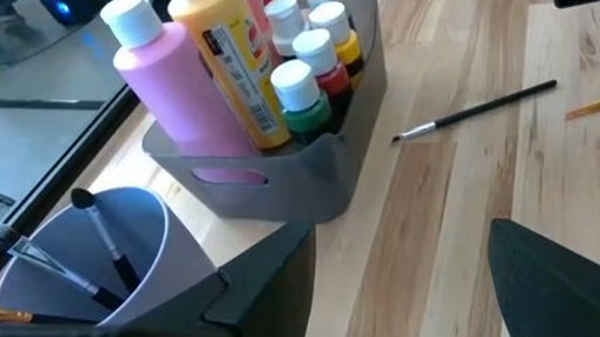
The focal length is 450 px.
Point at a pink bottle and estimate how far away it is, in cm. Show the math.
Pixel: (156, 61)
Opposite edges: (144, 103), (204, 66)
Apparent size = sqrt((204 - 144)^2 + (103 - 66)^2) = 70 px
Real size ≈ 4.5 cm
Depth = focal length * real size / apparent size = 450 * 4.5 / 70 = 28.9 cm
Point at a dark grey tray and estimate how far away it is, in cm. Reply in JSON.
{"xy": [307, 191], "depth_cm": 29.8}
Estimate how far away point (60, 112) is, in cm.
238.3
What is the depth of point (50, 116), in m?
2.377
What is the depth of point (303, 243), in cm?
9.0
